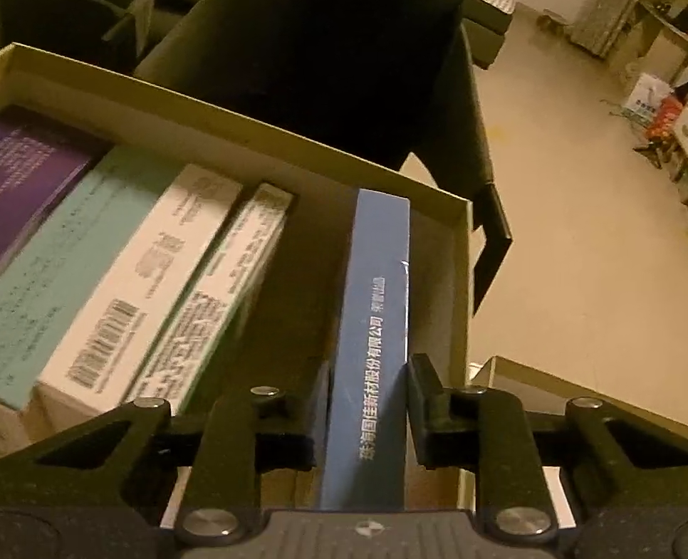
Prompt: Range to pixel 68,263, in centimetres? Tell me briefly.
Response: Maybe 18.1 cm.

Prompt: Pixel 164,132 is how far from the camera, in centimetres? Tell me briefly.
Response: 22.2 cm.

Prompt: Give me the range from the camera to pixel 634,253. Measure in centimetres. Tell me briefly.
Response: 197.6 cm or so.

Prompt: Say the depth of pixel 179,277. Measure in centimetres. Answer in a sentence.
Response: I'd say 18.9 cm.

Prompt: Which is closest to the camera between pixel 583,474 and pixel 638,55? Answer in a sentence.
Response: The closer one is pixel 583,474.

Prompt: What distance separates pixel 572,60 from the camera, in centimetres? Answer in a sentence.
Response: It's about 353.7 cm away.

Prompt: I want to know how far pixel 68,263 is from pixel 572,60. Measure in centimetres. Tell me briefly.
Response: 416.1 cm or so.

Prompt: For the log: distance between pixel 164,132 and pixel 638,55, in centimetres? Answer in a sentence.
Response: My estimate is 448.1 cm.

